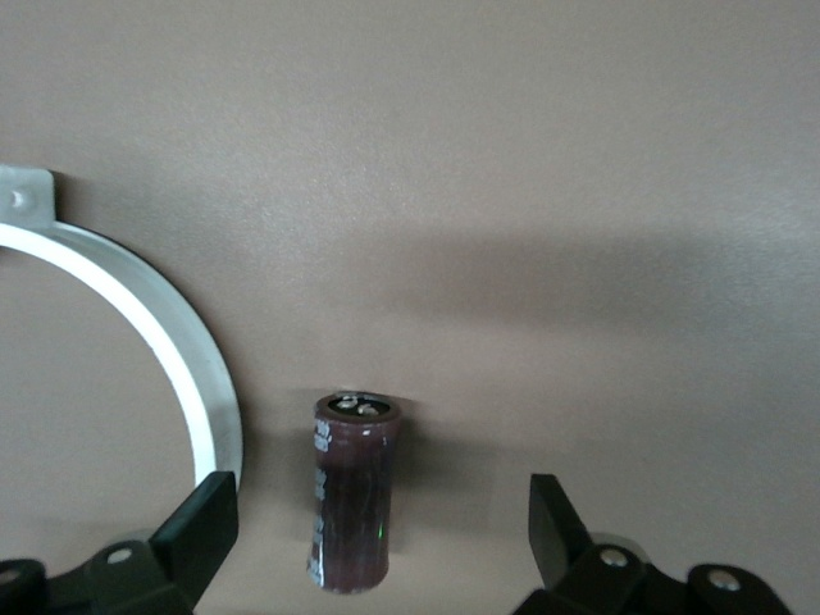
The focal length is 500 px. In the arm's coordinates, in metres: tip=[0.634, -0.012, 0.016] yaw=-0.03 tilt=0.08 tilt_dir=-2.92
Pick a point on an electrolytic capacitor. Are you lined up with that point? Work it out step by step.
Electrolytic capacitor: pixel (355, 493)
Spot straight below the gripper: (382, 500)
Error right in the picture ≈ -0.007 m
Error up in the picture ≈ 0.005 m
Picture right, in the arm's axes = (cos(yaw), sin(yaw)) = (cos(-0.03), sin(-0.03)) = (1.000, -0.030)
Picture up, in the arm's axes = (-sin(yaw), cos(yaw)) = (0.030, 1.000)
Move = error right · picture right + error up · picture up = -0.007 · (1.000, -0.030) + 0.005 · (0.030, 1.000) = (-0.007, 0.005) m
Target = tip + move = (0.634, -0.012) + (-0.007, 0.005) = (0.627, -0.007) m
Length of the move = √((-0.007)² + 0.005²) = 0.009 m
Lined up (within 0.02 m)? 0.009 < 0.02, so yes
